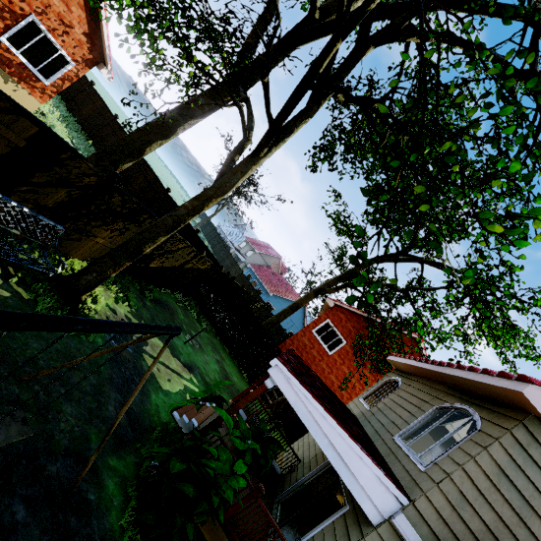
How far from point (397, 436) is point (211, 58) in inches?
369

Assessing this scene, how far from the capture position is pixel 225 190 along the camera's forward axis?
23.8ft

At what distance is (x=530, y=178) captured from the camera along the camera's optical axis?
91.7 inches

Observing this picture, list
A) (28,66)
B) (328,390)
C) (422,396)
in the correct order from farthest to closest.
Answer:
(28,66), (328,390), (422,396)

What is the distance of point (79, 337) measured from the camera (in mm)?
6445

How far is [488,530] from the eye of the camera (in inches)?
192

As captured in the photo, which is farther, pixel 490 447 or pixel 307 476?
pixel 307 476

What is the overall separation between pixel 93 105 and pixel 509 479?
87.1 feet

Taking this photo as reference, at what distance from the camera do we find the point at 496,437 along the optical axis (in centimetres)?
519

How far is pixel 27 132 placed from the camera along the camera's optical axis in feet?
17.3

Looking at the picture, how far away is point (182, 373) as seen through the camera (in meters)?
9.80

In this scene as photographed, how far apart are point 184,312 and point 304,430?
846 cm

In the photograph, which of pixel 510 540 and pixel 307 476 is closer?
pixel 510 540

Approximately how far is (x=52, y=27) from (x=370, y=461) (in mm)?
16368

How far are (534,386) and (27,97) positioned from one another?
1802 cm

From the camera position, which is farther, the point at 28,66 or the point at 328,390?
the point at 28,66

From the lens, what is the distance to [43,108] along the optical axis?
15823mm

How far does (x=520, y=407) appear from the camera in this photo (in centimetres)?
538

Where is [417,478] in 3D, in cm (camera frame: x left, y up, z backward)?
(-264, -375, -552)

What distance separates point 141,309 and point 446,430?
34.0 ft

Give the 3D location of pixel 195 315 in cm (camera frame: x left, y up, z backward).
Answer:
(373, -223, -1537)

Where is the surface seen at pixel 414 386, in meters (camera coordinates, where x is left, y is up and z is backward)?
(-4.49, -3.63, -9.73)

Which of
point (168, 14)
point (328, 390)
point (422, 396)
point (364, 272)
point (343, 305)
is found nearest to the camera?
point (364, 272)
